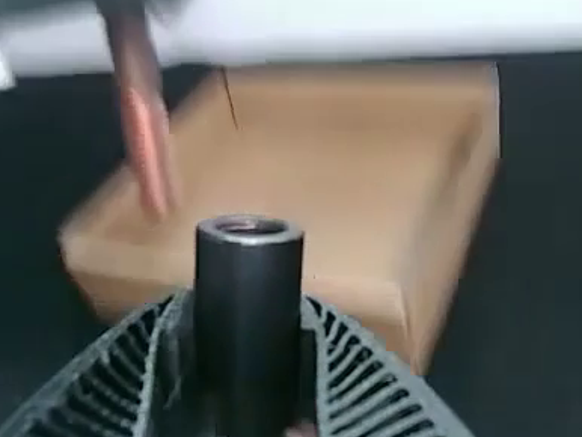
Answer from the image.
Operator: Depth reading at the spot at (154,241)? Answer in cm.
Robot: 35.3
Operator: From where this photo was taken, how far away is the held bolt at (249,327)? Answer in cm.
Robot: 11.8
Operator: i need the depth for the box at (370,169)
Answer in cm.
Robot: 37.8
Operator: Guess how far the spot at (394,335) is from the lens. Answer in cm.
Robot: 24.5
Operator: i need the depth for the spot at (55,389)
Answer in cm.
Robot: 9.8
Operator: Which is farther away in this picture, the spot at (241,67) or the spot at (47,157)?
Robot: spot at (241,67)
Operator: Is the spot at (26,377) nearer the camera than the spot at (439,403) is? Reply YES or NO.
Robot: NO.
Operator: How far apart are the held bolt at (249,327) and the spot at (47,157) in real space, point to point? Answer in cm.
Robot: 38.3
